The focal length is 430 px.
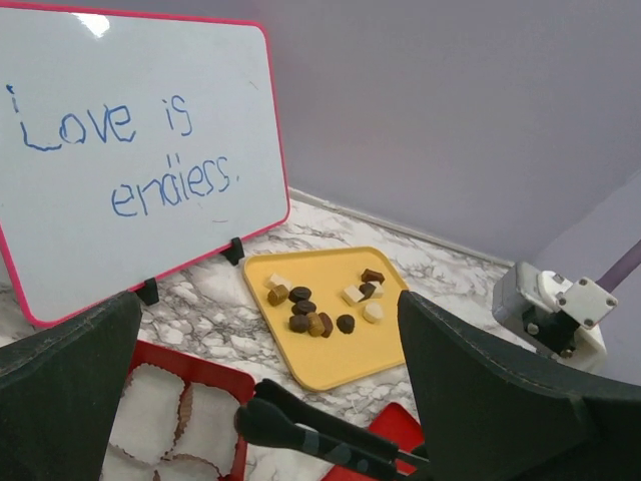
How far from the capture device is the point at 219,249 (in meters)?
0.592

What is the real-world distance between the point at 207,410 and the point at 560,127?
78.3 centimetres

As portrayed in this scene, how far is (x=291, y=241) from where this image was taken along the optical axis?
73.3 centimetres

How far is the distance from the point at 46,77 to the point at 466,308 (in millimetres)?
761

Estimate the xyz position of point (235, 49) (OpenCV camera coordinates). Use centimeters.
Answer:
(-11.7, -26.1, 58.9)

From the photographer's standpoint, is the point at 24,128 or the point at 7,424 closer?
the point at 7,424

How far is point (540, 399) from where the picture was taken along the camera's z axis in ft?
0.228

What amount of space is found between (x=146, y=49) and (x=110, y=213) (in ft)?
0.628

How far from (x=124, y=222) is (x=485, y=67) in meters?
0.609

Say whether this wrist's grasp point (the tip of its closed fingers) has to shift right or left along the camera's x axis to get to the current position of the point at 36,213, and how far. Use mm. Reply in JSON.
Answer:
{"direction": "left", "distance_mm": 254}

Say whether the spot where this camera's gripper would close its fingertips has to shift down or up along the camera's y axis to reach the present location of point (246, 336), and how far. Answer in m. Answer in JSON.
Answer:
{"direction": "down", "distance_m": 0.102}

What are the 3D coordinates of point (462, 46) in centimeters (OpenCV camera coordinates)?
(22.0, -30.3, 69.6)

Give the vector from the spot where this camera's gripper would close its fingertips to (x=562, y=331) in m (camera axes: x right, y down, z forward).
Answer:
(0.135, 0.023, 0.069)

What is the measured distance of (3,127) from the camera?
14.43 inches

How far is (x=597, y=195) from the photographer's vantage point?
97.4 centimetres

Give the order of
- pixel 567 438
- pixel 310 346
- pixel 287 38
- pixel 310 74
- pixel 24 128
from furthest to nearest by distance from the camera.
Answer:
1. pixel 310 74
2. pixel 287 38
3. pixel 310 346
4. pixel 24 128
5. pixel 567 438

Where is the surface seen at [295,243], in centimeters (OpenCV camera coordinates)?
(-4.3, 0.4, 73.1)

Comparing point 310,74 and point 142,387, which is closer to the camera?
point 142,387

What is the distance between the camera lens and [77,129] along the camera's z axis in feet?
1.381

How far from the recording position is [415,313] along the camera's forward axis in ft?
0.435

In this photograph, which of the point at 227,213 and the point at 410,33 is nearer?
the point at 227,213

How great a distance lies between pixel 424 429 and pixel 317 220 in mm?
693

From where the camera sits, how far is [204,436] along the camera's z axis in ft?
1.400

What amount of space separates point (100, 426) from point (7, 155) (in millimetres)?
366

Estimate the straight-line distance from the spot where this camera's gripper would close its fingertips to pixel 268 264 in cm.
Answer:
51.6

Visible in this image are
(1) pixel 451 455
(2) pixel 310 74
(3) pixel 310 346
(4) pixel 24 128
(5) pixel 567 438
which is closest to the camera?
(5) pixel 567 438

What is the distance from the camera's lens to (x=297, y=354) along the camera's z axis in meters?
0.570
